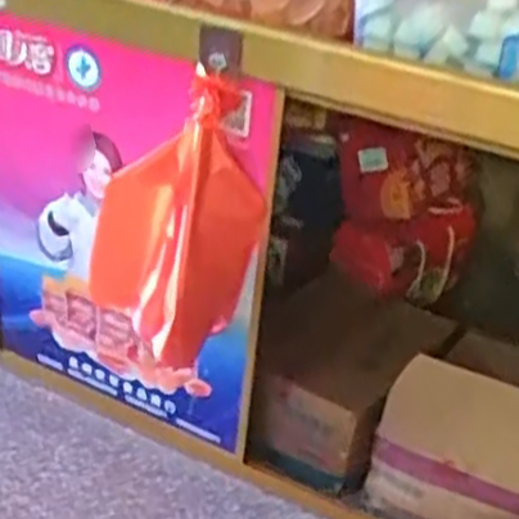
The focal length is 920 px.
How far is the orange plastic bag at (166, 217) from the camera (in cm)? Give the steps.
Edge pixels: (241, 97), (89, 292)
Actual span: about 35.4 cm
Apparent span = sqrt((241 - 89)^2 + (292 - 97)^2) = 247 px
Distance from the camera = focal length * actual span / apparent span = 920 * 35.4 / 247 = 131.9 cm
